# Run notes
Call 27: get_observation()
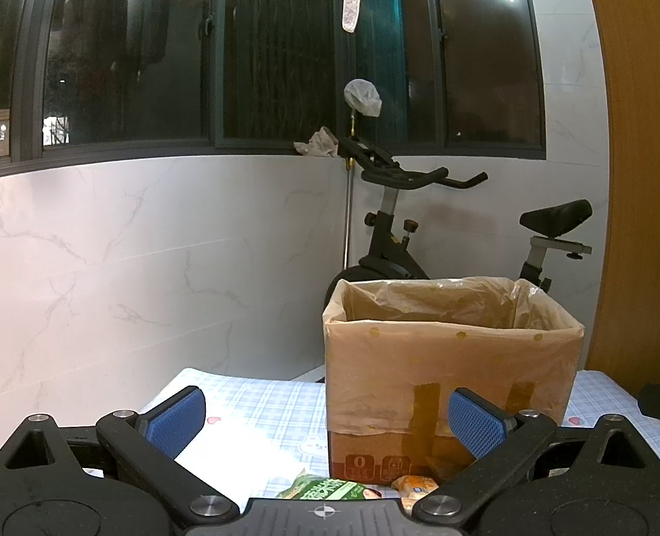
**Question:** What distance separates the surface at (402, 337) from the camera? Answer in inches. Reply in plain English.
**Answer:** That's 14.6 inches.

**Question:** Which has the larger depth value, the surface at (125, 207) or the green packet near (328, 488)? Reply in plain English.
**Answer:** The surface at (125, 207) is further.

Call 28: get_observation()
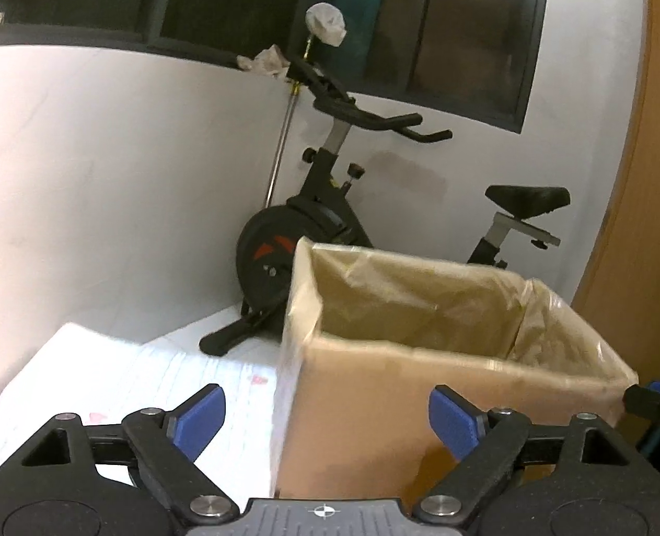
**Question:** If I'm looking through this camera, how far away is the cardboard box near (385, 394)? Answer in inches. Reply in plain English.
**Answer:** 7.6 inches.

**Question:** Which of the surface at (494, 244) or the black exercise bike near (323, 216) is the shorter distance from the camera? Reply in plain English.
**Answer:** The surface at (494, 244).

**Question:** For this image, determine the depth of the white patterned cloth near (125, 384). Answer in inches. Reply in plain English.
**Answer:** About 16.8 inches from the camera.

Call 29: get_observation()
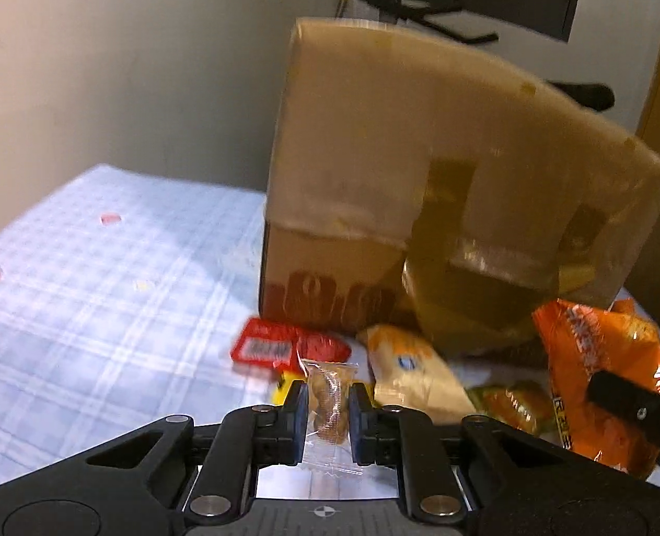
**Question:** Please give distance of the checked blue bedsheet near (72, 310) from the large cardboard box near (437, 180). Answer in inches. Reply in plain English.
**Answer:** Roughly 11.4 inches in a straight line.

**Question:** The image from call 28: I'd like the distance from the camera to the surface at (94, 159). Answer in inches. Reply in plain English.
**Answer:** About 34.9 inches from the camera.

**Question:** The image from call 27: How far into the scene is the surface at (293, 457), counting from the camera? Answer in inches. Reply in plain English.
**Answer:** It's roughly 19.4 inches from the lens.

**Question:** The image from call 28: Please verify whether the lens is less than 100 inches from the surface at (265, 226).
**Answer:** Yes

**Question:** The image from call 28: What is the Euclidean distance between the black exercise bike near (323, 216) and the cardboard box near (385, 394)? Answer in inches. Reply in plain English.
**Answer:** It comes to 40.9 inches.

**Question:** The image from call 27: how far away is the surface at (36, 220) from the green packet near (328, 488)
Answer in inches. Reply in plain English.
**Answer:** Estimated: 40.4 inches.

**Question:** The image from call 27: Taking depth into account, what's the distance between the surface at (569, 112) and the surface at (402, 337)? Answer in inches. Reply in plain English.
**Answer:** Approximately 49.6 inches.

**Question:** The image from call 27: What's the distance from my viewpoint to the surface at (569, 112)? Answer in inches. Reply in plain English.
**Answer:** 44.5 inches from the camera.

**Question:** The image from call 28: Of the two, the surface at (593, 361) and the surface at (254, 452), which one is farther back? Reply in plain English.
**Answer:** The surface at (254, 452), it's more distant.

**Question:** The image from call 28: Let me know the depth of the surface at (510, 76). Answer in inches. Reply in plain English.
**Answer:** I'd estimate 45.0 inches.

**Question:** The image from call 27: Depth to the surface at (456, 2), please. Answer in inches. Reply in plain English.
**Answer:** Roughly 56.1 inches from the viewpoint.

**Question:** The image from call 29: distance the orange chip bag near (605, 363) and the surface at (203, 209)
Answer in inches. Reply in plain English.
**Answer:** Close to 17.3 inches.

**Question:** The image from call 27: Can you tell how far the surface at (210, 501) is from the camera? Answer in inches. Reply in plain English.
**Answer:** 2.3 inches or so.

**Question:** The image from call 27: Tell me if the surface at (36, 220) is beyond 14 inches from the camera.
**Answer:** Yes

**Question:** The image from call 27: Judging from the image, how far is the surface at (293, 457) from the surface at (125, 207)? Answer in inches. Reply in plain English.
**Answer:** The distance is about 36.3 inches.

